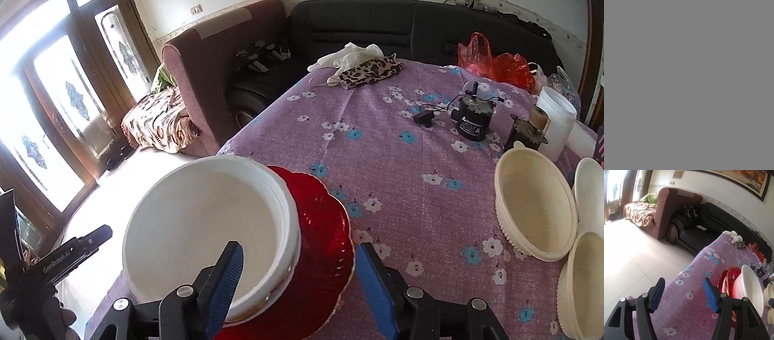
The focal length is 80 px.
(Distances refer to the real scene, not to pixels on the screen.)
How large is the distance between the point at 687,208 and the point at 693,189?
85.3cm

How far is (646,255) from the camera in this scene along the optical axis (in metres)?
1.089

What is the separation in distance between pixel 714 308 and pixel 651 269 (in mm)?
1060

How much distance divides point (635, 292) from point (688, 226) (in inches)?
45.11

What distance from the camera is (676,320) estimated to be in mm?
124

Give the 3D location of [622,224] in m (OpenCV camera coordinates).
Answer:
(-1.621, -0.791, 1.366)

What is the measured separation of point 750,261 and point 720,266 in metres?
0.364

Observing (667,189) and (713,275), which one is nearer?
(713,275)

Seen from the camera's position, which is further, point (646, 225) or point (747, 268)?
point (646, 225)

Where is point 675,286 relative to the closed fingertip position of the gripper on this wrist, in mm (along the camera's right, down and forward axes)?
(-24, 36, 54)

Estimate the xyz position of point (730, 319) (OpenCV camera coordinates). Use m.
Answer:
(0.034, 0.050, 0.041)

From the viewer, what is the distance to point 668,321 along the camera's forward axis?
11.7cm

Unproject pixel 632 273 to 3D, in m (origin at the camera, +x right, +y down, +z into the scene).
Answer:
(-0.725, 0.240, 0.835)

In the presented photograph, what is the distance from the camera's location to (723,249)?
36.9 cm

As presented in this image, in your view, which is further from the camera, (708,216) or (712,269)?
(708,216)

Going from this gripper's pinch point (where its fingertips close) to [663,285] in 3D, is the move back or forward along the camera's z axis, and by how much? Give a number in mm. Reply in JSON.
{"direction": "back", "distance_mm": 27}

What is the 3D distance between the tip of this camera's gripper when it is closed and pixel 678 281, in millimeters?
74

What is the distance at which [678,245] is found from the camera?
1.436 m

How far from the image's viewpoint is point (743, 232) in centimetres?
117.3

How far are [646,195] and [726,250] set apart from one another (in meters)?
2.453

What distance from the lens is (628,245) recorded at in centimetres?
107.8

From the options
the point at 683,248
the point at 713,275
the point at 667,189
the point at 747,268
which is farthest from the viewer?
the point at 683,248

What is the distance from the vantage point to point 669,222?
1210 millimetres

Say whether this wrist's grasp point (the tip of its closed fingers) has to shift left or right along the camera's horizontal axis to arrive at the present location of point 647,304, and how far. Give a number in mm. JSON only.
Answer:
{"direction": "left", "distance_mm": 33}

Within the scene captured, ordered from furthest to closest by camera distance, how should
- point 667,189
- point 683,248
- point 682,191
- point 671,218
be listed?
1. point 683,248
2. point 671,218
3. point 682,191
4. point 667,189

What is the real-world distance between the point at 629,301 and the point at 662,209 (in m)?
1.149

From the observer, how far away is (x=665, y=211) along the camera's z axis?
3.244 ft
